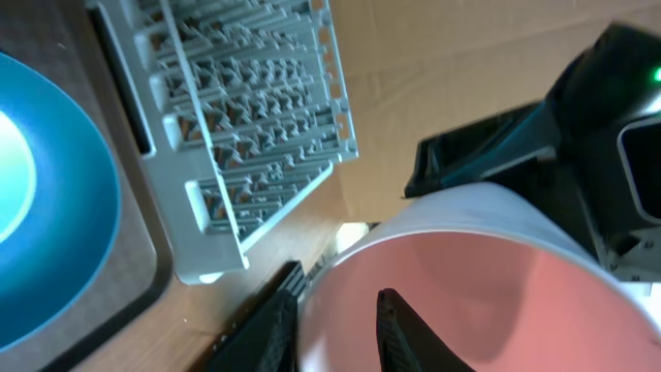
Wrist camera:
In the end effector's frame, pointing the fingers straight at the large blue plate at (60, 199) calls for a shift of 24 centimetres left and 6 centimetres down.
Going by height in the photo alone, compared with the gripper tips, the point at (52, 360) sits lower.
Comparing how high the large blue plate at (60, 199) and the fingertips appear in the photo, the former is higher.
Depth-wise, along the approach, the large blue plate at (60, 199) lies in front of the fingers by 18 centimetres.
